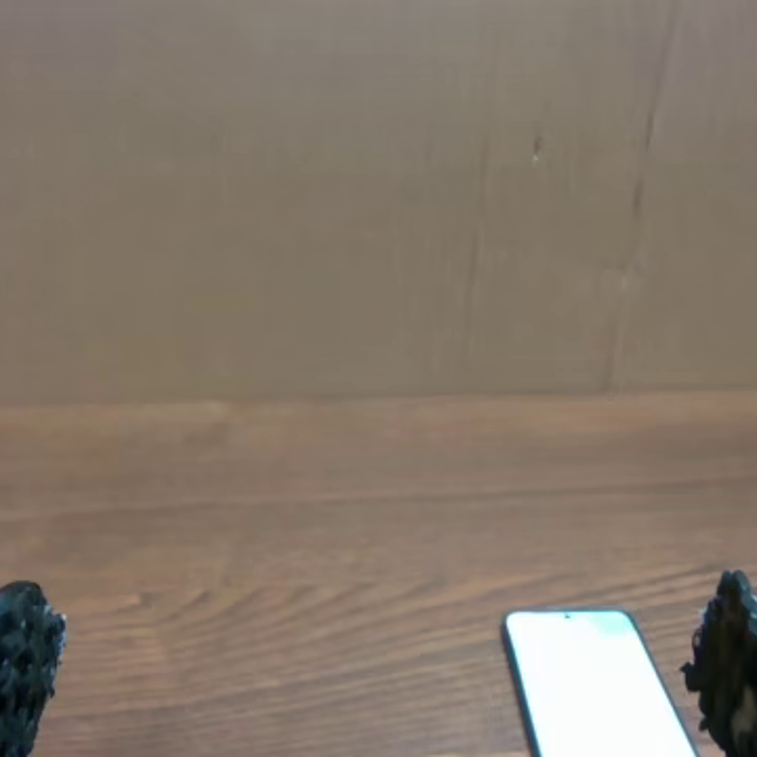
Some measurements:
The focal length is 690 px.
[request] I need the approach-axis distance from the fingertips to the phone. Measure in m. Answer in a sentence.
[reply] I'd say 0.160 m.
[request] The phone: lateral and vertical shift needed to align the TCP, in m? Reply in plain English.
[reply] 0.105 m to the right and 0.224 m down in the gripper's own frame.
